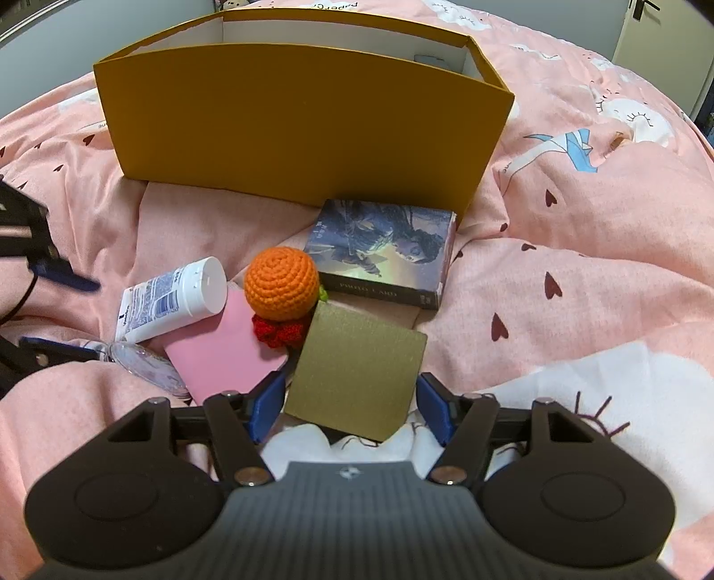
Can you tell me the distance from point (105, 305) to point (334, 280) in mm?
202

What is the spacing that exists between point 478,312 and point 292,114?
0.528 ft

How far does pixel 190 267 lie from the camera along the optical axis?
208mm

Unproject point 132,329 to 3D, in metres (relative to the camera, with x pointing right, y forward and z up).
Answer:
(-0.166, 0.215, -0.021)

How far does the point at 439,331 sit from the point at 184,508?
16.3 centimetres

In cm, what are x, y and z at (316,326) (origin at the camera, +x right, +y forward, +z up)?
(-1.5, 14.9, -1.1)

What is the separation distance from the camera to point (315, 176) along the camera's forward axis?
21.8cm

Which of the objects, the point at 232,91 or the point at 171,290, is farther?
the point at 171,290

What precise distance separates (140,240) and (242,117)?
0.435 feet

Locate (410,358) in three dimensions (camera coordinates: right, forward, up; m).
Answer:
(0.026, 0.144, -0.025)

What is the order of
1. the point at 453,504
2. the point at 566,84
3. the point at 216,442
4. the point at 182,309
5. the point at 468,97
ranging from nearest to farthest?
the point at 453,504 < the point at 216,442 < the point at 468,97 < the point at 182,309 < the point at 566,84

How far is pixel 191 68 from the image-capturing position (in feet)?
0.512

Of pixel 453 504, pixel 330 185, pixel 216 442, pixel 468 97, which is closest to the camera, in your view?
pixel 453 504

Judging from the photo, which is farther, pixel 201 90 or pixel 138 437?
pixel 201 90

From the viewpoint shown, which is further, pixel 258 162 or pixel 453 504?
pixel 258 162

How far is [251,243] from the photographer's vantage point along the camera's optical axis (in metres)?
0.233

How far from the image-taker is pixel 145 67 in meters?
0.153

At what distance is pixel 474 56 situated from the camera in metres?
0.231

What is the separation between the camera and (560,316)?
0.149 metres

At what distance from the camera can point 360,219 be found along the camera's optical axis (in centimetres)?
20.6

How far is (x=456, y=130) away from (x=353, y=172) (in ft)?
0.242

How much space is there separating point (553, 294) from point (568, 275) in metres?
0.015

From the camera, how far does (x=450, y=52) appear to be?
278 mm
